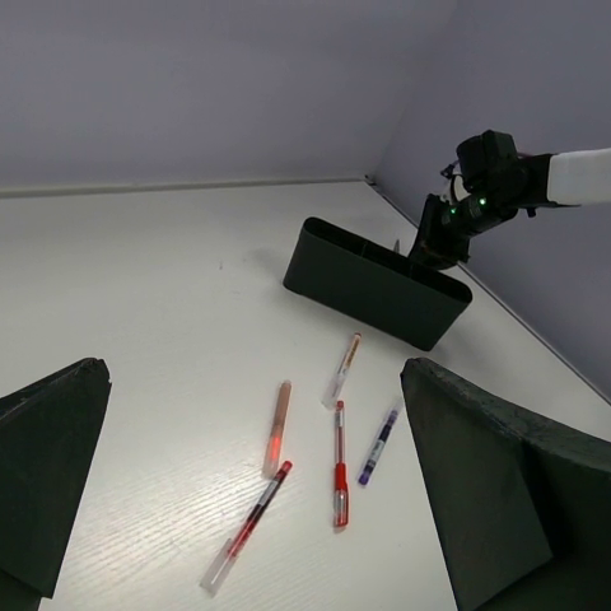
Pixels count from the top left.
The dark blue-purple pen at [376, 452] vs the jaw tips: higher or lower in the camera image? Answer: lower
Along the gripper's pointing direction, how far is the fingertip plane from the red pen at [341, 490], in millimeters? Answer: about 88 millimeters
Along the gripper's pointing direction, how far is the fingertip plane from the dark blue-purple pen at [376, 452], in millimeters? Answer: about 136 millimeters
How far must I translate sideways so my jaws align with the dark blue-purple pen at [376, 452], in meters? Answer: 0.116 meters right
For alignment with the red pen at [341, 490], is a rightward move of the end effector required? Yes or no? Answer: yes
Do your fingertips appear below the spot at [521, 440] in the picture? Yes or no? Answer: no
